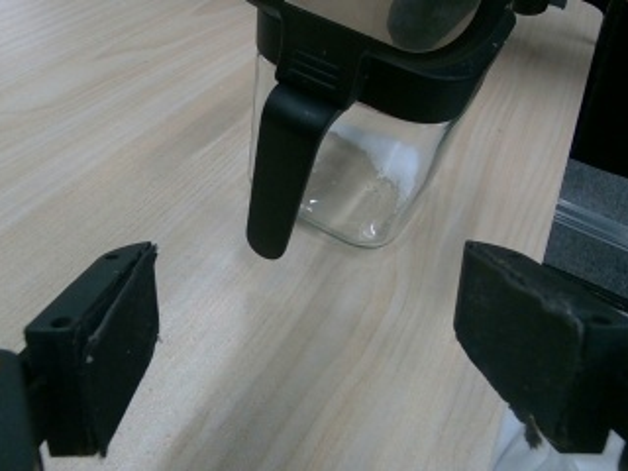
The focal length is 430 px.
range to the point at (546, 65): 322 millimeters.
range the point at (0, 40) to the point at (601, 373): 322 millimeters.
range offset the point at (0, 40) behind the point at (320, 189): 76 millimeters.
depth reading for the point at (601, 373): 70 millimeters.
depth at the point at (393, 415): 144 millimeters.
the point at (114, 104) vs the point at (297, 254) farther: The point at (114, 104).
